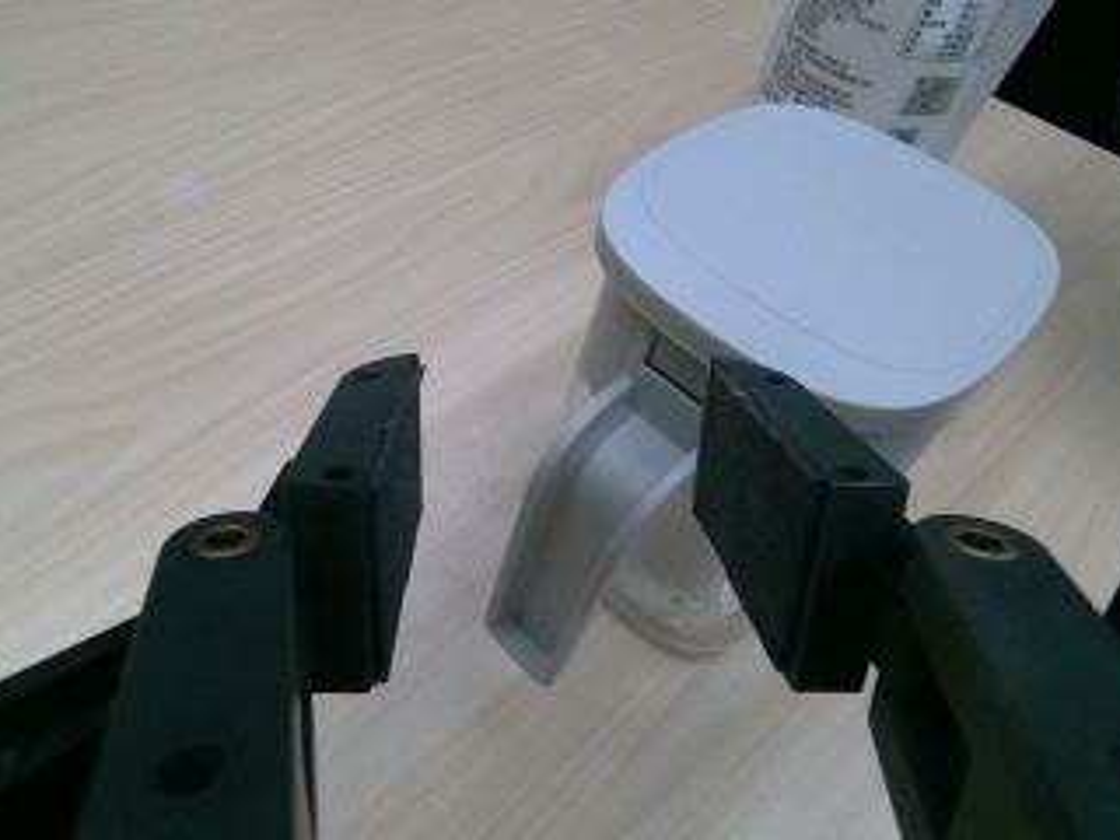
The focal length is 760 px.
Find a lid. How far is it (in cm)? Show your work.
Location: (817, 253)
Opposite edges: (619, 182), (1029, 326)
Apparent size = sqrt((1029 - 619)^2 + (326 - 182)^2) = 435 px
Actual size ≈ 7.7 cm
Depth = focal length * actual size / apparent size = 760 * 7.7 / 435 = 13.5 cm
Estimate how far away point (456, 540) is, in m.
0.223
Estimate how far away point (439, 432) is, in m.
0.247
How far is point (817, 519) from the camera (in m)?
0.078
